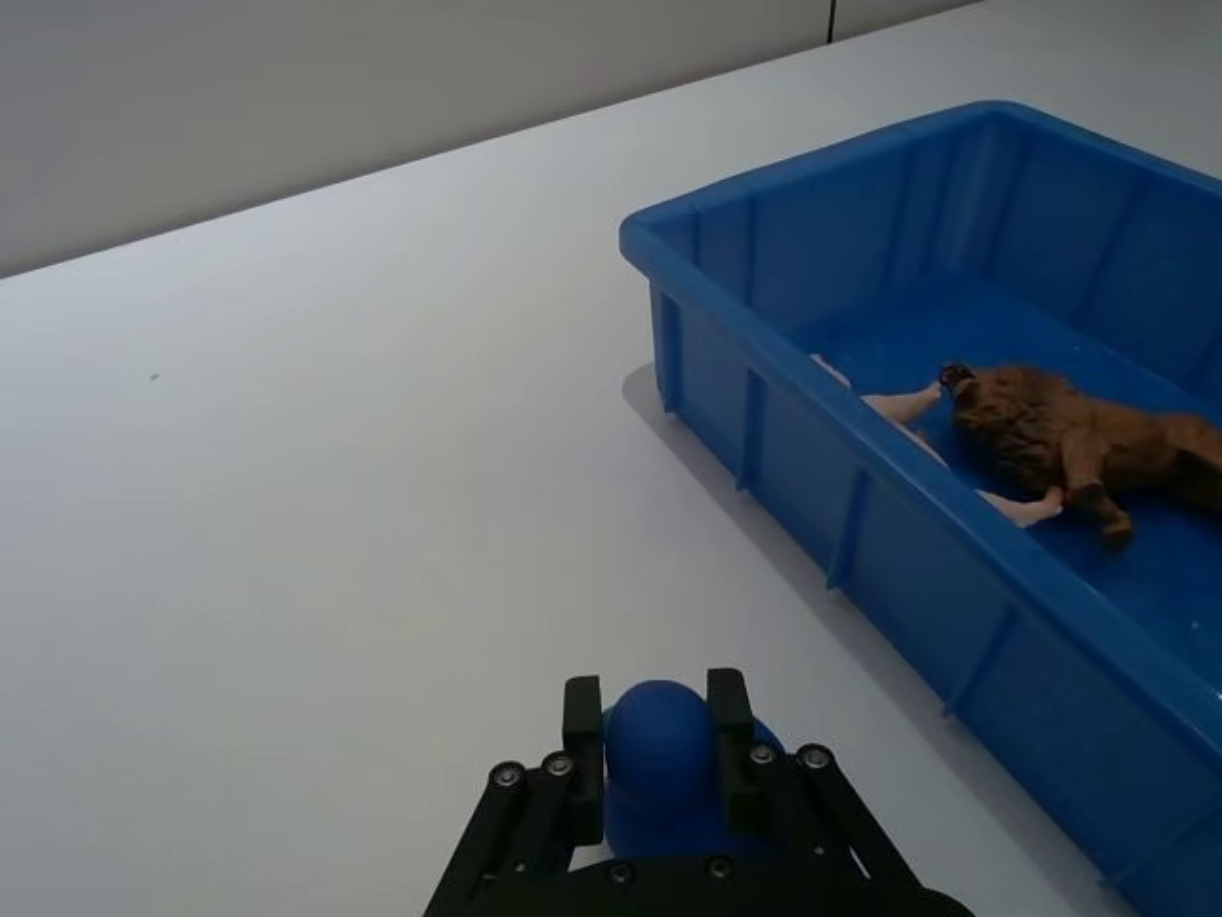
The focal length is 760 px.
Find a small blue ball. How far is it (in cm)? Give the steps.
Location: (659, 736)
Edge pixels: (660, 681), (660, 820)
Size in the image = 820 − 681 = 139 px
Physical size ≈ 2.8 cm
Distance = focal length × physical size ÷ size in the image = 760 × 2.8 ÷ 139 = 15.3 cm
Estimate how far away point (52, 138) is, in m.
0.360
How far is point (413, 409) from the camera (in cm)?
28.5
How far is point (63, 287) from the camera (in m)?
0.355
